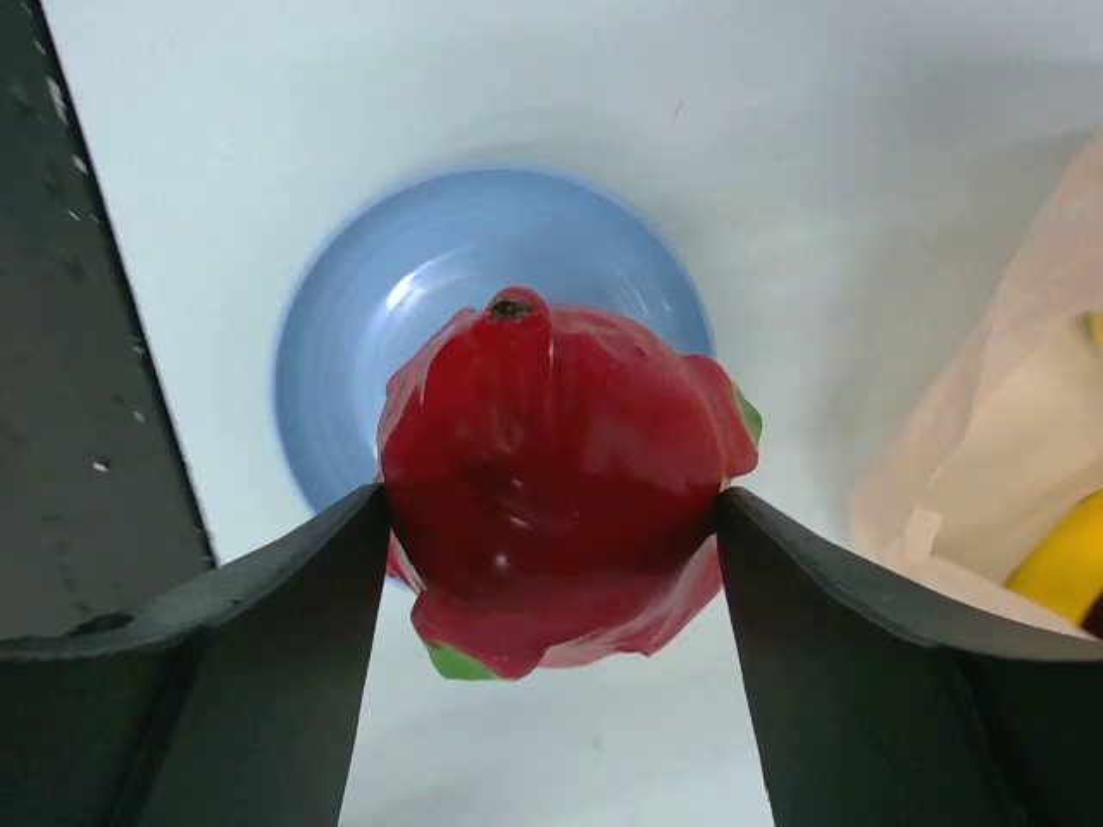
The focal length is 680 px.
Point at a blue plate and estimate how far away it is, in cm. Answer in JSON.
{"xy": [457, 236], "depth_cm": 30.2}
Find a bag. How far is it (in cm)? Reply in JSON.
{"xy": [997, 455], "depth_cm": 37.5}
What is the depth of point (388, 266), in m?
0.30
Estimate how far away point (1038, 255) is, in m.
0.35
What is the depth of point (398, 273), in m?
0.30
